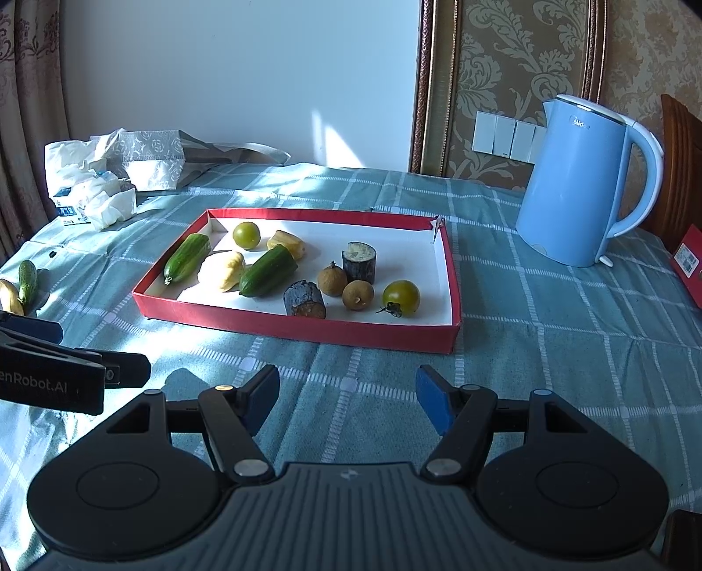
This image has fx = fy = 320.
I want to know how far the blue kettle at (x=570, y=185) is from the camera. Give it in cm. I'd say 35.3cm.
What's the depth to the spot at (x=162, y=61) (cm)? It's about 65.5cm away.
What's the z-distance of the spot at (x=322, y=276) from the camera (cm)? It's roughly 32.1cm from the lens.
